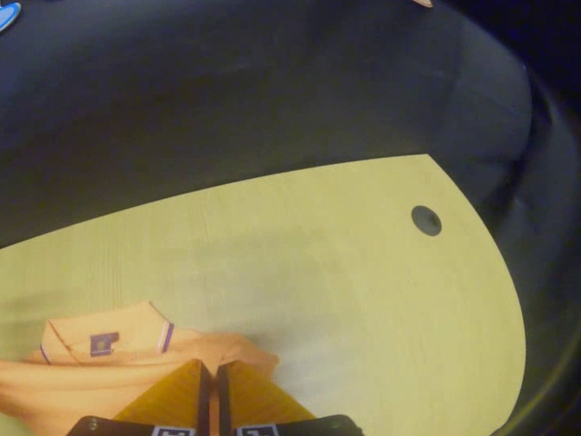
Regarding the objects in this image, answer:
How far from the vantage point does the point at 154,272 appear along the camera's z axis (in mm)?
273

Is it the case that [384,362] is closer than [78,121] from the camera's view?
No

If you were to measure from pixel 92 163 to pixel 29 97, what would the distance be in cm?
13.3

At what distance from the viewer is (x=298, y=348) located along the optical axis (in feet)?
0.79

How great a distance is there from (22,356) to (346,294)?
1.467 feet

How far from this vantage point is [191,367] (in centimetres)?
11.2

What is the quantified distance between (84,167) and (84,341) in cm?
24.9

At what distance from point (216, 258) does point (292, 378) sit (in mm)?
183

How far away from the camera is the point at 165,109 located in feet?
0.78

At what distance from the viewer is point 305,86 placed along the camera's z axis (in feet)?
0.94

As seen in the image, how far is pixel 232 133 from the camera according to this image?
12.07 inches

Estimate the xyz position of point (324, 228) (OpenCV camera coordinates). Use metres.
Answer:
(0.048, 0.016, 0.349)

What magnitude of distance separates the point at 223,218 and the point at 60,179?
233 millimetres

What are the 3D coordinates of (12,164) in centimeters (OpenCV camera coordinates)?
(-32.0, -9.5, 16.5)

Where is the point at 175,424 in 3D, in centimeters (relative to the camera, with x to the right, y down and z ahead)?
(-3.4, 8.5, 5.7)

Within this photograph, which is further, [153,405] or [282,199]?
[282,199]

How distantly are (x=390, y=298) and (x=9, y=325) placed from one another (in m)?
0.54

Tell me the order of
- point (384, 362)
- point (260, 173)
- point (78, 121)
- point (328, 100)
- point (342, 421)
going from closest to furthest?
1. point (342, 421)
2. point (78, 121)
3. point (384, 362)
4. point (328, 100)
5. point (260, 173)

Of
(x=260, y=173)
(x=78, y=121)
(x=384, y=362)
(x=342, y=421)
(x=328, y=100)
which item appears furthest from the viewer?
(x=260, y=173)

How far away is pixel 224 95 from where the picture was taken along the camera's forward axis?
257 mm

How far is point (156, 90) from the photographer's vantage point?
0.21 m

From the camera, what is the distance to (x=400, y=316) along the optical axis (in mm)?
279
